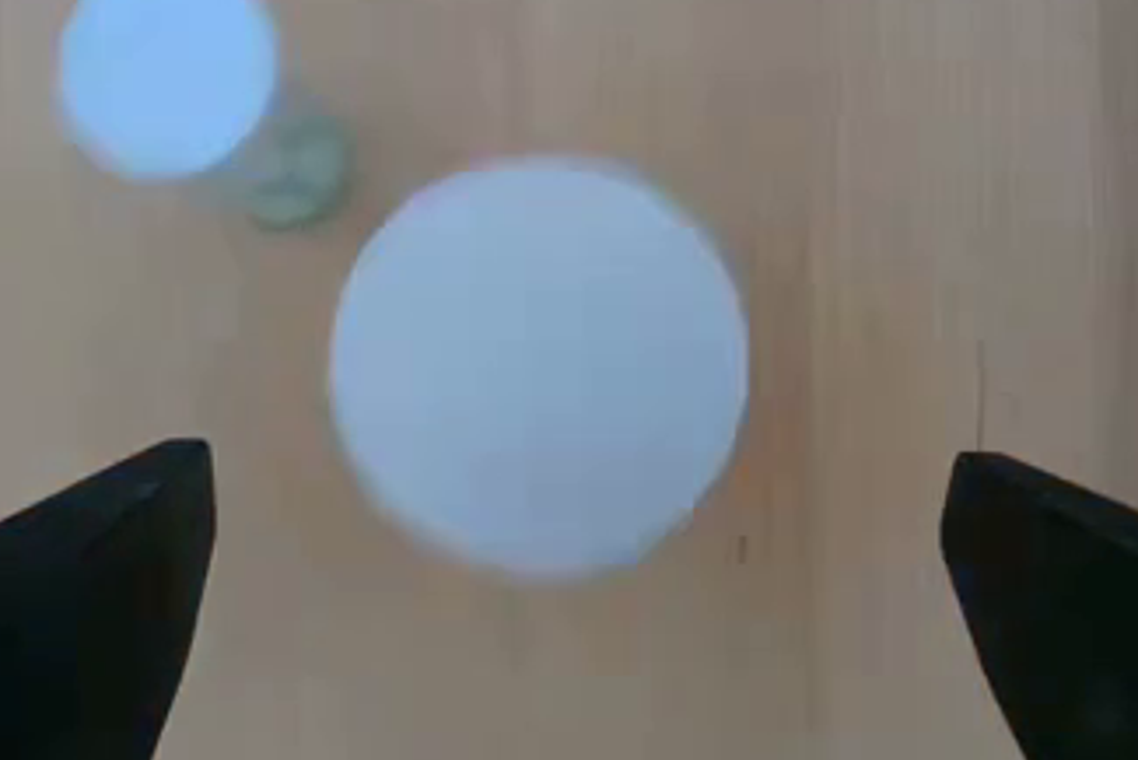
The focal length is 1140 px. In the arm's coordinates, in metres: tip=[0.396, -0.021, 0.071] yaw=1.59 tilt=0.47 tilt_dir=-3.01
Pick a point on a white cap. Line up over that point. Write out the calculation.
White cap: pixel (544, 334)
Where the gripper would land: (580, 501)
Gap right in the picture ≈ -0.004 m
Gap up in the picture ≈ 0.017 m
Picture right, in the arm's axes = (cos(yaw), sin(yaw)) = (cos(1.59), sin(1.59)) = (-0.019, 1.000)
Picture up, in the arm's axes = (-sin(yaw), cos(yaw)) = (-1.000, -0.019)
Move = gap right * picture right + gap up * picture up = -0.004 * (-0.019, 1.000) + 0.017 * (-1.000, -0.019) = (-0.017, -0.004) m
New position = tip + move = (0.396, -0.021) + (-0.017, -0.004) = (0.379, -0.025) m
Distance to move = sqrt((-0.017)^2 + (-0.004)^2) = 0.017 m
Lined up before the move (within 0.02 m)? 0.017 < 0.02, so yes
